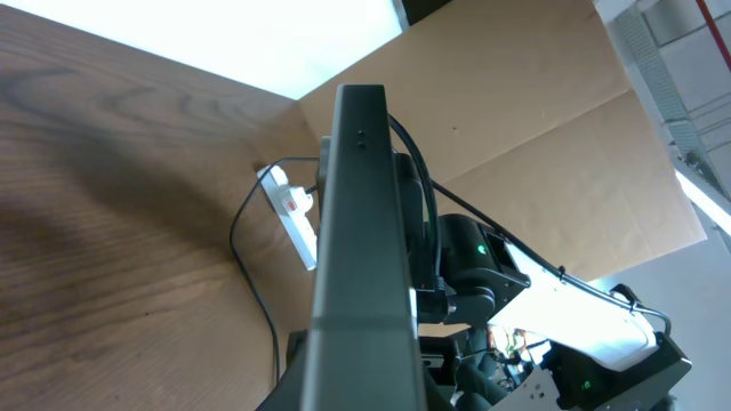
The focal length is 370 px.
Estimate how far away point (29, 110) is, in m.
0.343
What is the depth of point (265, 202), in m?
0.664
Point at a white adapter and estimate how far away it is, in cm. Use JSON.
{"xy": [290, 200], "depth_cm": 66.1}
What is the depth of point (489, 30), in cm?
90.0
